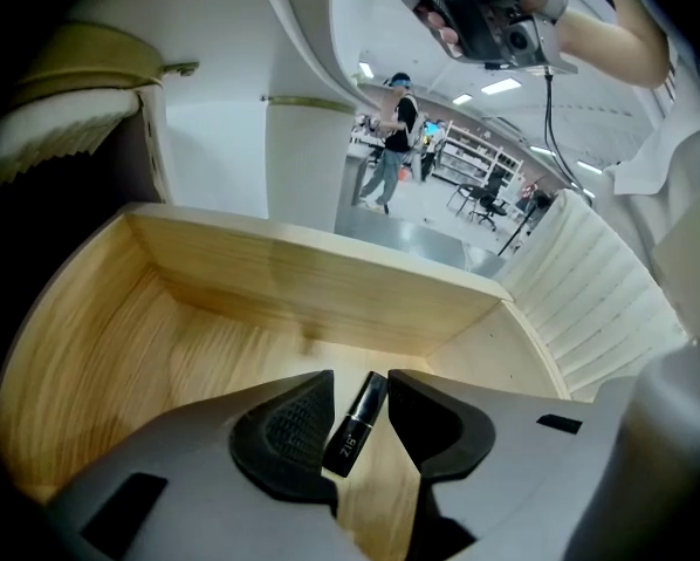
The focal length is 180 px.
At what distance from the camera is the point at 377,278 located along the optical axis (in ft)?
0.31

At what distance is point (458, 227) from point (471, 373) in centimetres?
287.4

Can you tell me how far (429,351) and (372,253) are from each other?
0.12m

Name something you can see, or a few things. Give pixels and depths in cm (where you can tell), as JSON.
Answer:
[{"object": "open drawer", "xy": [308, 280], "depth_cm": 10.1}, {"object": "black lipstick tube", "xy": [356, 423]}]

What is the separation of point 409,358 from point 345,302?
0.324ft

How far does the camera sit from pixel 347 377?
139 mm

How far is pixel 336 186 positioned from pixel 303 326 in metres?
0.65

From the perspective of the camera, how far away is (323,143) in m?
0.47

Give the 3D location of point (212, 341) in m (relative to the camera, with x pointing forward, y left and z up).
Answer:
(0.131, 0.123, -0.053)

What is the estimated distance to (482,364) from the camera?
0.340 ft

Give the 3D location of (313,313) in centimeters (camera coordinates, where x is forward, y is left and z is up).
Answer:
(12.5, 2.7, -2.4)

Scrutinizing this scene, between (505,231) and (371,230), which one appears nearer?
(371,230)

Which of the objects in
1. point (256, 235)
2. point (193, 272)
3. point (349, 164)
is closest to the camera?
point (256, 235)

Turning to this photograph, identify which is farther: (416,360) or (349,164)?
(349,164)

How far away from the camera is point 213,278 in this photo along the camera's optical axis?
11.0 centimetres

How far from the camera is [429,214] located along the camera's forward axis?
241.3 cm

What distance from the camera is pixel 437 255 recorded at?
1.40 m

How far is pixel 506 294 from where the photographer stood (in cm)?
9.4
